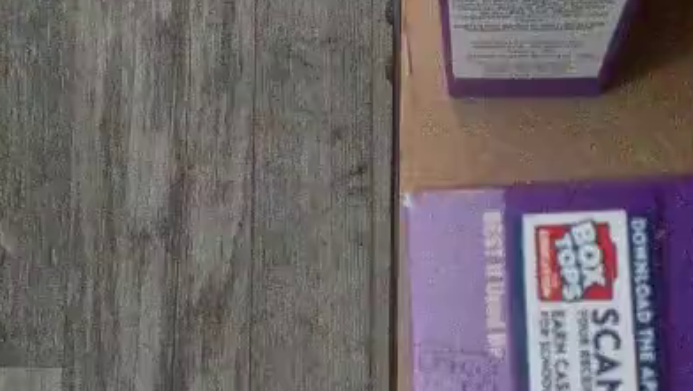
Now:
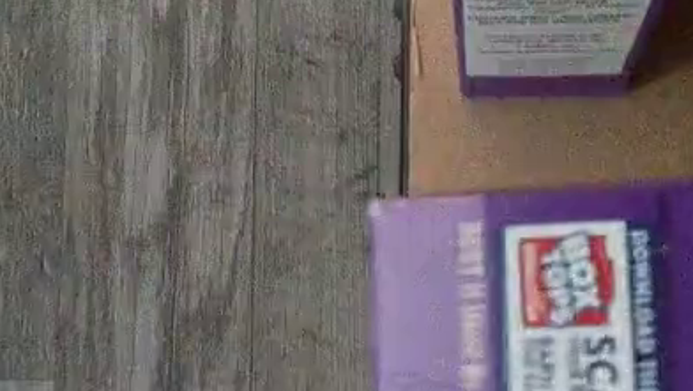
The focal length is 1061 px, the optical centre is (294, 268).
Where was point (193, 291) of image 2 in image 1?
[195, 282]
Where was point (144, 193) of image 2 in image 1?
[147, 189]
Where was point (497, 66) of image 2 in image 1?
[482, 69]
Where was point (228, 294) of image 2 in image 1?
[228, 285]
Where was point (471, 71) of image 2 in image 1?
[457, 74]
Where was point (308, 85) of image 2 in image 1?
[304, 86]
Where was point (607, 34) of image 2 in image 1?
[582, 41]
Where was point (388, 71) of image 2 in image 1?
[380, 74]
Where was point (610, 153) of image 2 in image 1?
[589, 151]
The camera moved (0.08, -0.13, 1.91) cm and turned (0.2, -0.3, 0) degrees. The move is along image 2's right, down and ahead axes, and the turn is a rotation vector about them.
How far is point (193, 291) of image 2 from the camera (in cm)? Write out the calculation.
Same point in image 1: (195, 282)
Lens distortion: small
Corrected for the turn = (195, 282) rotated by (-0.2, 0.3, 0) degrees = (201, 286)
Shift in x = 201 - 193 = 8 px, too small to triangulate
Depth ≈ 40.1 cm
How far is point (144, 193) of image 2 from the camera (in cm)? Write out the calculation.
Same point in image 1: (147, 189)
Lens distortion: small
Corrected for the turn = (147, 189) rotated by (-0.2, 0.3, 0) degrees = (153, 193)
Shift in x = 153 - 144 = 9 px, too small to triangulate
Depth ≈ 40.9 cm
